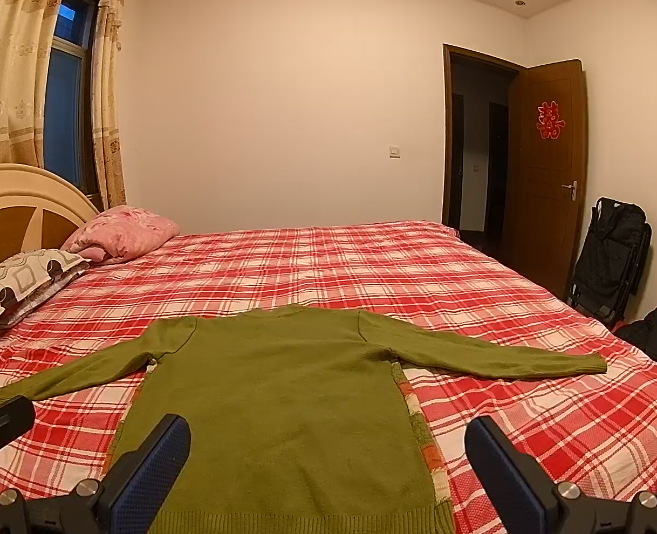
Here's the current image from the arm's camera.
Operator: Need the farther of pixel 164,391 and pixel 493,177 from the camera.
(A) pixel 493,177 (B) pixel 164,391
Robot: A
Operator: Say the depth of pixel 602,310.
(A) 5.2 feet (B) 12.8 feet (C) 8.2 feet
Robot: A
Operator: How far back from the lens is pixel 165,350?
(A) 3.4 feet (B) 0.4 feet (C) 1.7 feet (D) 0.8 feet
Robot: C
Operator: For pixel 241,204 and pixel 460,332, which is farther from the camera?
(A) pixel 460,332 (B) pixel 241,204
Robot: B
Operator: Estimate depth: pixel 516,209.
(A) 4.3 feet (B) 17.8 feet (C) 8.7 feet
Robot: C
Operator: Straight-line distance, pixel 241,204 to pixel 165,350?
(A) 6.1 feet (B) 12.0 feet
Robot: A
